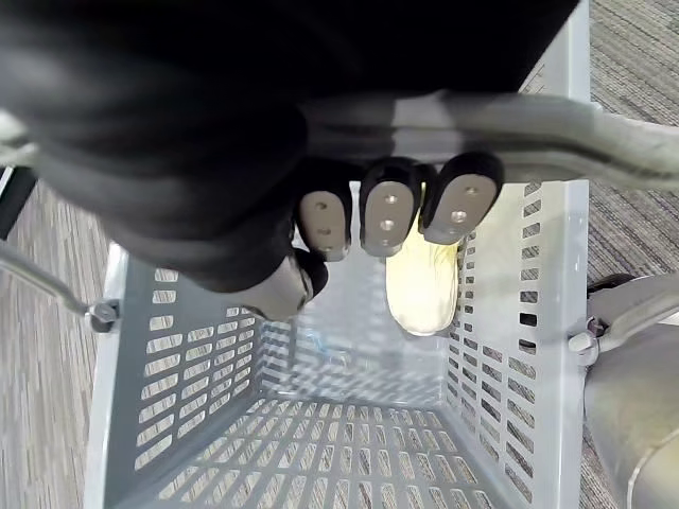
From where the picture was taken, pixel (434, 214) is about 8.8 cm away.
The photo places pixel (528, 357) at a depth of 18.0 cm.
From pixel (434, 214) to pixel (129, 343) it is 19.0 cm.
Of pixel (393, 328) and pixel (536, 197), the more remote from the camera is pixel (393, 328).
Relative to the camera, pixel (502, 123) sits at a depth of 6.5 cm.
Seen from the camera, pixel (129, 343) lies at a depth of 19.1 cm.
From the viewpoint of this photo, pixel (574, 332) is 14.3 cm away.
